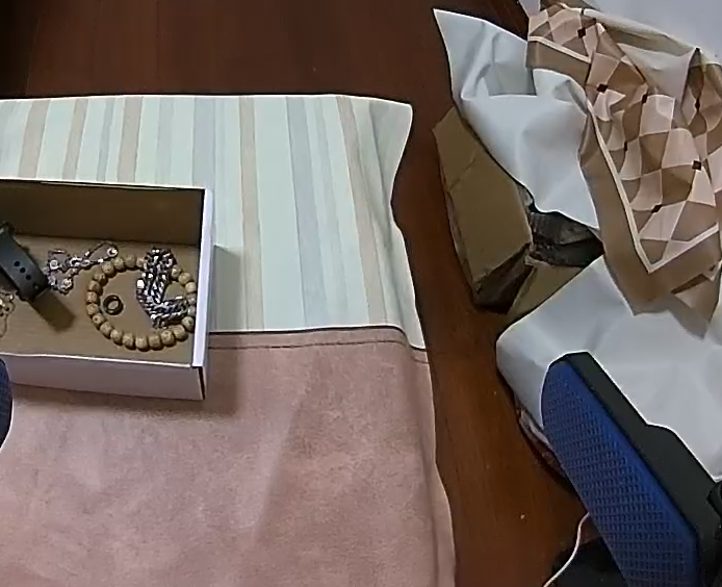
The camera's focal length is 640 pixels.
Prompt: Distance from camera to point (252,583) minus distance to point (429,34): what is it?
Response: about -0.881 m

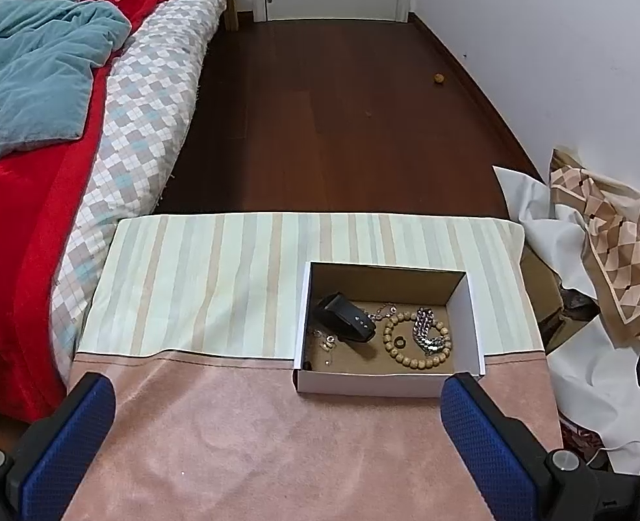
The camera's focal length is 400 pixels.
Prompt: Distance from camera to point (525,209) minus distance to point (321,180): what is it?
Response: about -0.332 m

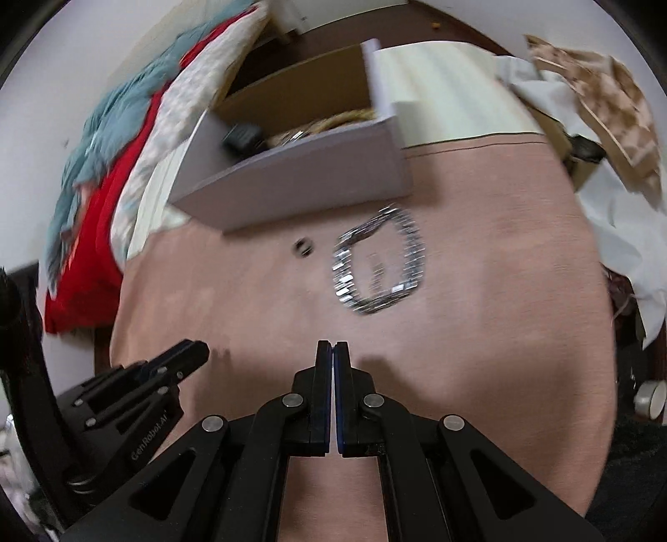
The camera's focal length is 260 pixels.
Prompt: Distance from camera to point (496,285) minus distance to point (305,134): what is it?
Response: about -0.092 m

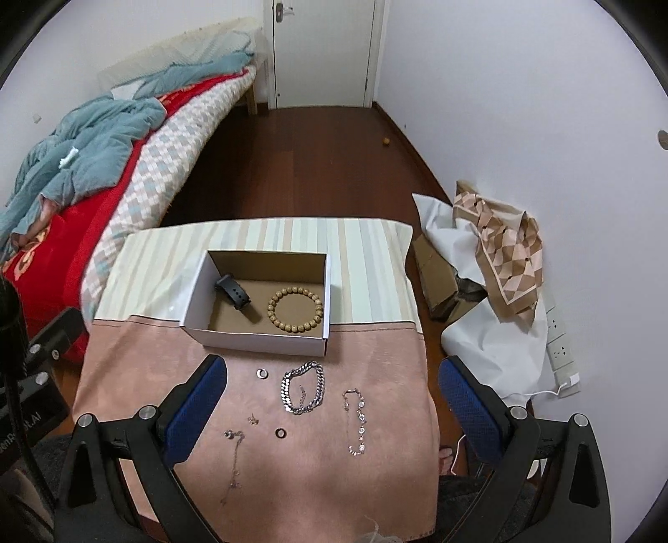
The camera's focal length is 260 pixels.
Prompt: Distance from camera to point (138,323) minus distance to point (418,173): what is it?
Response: about -1.045 m

